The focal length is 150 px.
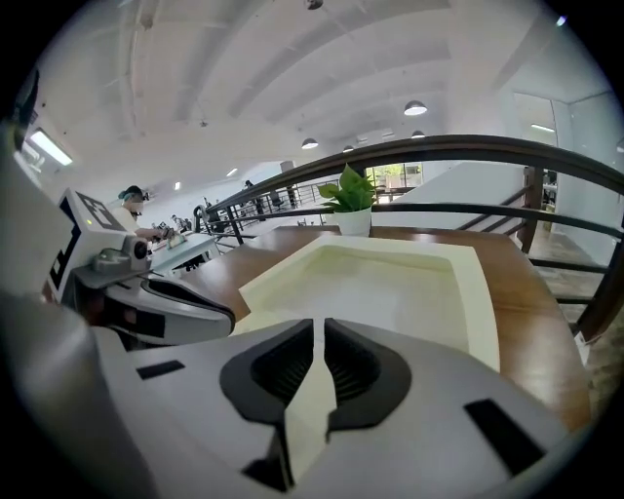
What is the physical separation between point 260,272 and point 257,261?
0.079 m

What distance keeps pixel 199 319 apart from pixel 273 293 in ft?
0.573

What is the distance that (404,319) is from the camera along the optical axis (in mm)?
169

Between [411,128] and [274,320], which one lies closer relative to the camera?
[274,320]

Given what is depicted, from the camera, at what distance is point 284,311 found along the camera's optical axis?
0.235 metres

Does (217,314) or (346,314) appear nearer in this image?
(217,314)

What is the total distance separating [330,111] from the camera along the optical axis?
380.6 cm

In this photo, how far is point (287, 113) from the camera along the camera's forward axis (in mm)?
3585

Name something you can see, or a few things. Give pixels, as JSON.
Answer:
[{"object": "tray", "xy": [483, 291]}, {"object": "sheet", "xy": [310, 410]}]

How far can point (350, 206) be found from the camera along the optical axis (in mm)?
388

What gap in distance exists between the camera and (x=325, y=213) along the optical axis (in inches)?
28.63

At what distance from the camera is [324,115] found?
153.53 inches

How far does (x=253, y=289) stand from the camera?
0.224 metres

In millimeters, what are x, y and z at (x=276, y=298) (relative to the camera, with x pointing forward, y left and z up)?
(264, 73, -95)

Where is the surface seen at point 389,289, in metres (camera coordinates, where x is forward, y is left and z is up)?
(0.224, -0.123, -0.069)

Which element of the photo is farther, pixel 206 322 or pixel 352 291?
pixel 352 291

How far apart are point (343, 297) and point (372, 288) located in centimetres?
5.2
